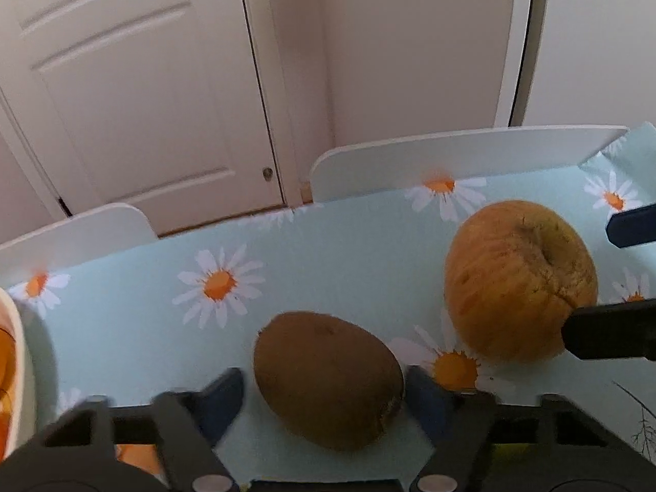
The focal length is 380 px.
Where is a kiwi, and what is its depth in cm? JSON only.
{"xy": [331, 380], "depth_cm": 12.9}
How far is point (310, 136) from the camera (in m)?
1.14
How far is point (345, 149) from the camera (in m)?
0.21
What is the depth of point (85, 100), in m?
0.83
